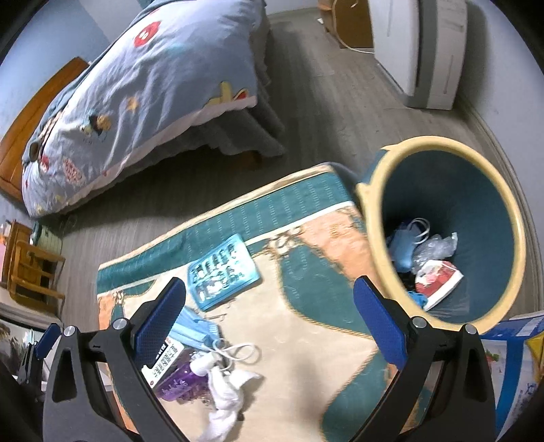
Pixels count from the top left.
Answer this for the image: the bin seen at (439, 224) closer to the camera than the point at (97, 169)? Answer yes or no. yes
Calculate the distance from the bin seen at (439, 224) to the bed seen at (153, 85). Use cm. 62.0 centimetres
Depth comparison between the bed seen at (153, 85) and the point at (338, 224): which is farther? the bed seen at (153, 85)
